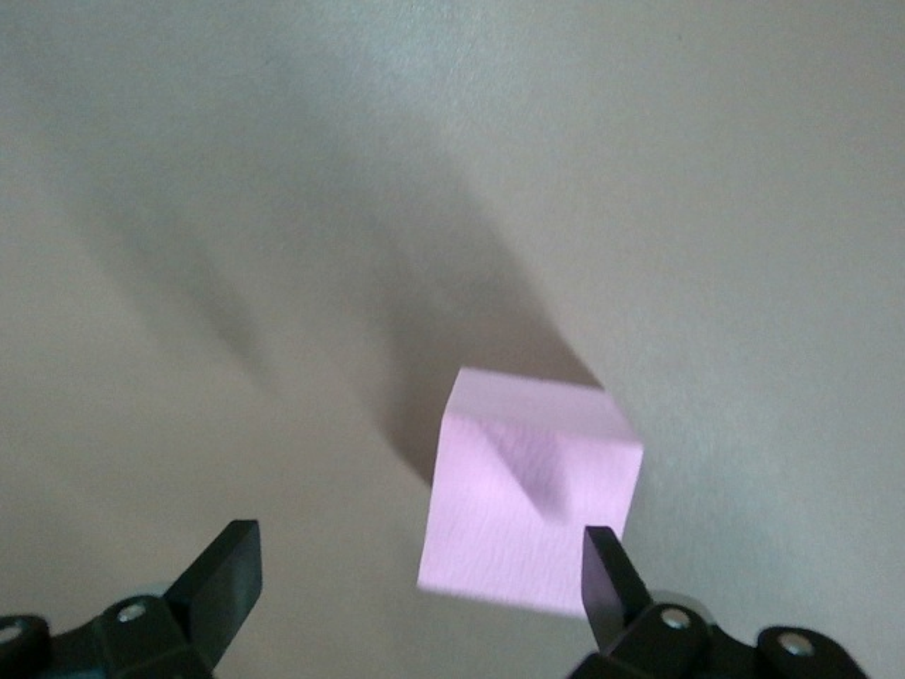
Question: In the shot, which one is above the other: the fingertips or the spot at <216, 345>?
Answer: The spot at <216, 345>.

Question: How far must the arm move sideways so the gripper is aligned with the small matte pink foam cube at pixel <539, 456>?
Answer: Right: 3.5 cm.

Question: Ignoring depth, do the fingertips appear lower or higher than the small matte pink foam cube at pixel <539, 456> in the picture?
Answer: Lower.

